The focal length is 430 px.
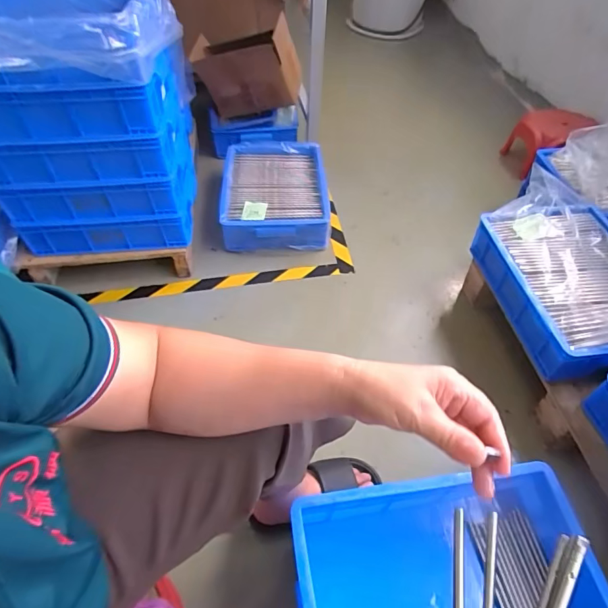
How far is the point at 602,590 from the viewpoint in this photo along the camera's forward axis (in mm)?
593

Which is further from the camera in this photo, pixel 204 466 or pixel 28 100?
pixel 28 100

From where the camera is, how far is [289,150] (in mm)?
1496

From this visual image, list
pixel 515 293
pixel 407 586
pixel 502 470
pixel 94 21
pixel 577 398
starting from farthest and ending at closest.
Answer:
pixel 515 293
pixel 577 398
pixel 94 21
pixel 407 586
pixel 502 470

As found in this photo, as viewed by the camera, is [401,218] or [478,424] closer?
[478,424]

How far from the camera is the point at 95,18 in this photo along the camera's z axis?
0.745m

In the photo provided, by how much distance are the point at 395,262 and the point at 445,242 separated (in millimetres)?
168

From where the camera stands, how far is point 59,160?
3.088 feet

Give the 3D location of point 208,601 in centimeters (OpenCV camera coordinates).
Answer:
(-17.0, 53.1, 76.5)

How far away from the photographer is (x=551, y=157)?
1237 millimetres

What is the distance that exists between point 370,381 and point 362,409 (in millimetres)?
25

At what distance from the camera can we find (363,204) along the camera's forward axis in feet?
4.882

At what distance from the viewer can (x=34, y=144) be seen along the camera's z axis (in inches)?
35.72

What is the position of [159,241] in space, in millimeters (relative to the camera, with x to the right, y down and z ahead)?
(-378, -162, 1139)

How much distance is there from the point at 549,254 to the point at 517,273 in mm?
107

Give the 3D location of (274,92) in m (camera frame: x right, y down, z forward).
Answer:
(-0.099, -0.729, 1.497)

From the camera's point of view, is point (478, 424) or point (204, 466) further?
point (204, 466)

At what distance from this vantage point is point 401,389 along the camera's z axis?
1.117ft

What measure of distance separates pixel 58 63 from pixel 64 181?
271mm

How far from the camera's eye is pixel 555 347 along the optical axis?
831mm

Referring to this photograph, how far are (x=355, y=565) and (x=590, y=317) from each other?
641 millimetres

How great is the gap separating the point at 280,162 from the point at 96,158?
0.663 metres

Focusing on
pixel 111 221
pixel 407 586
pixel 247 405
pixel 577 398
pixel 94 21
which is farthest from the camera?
pixel 111 221
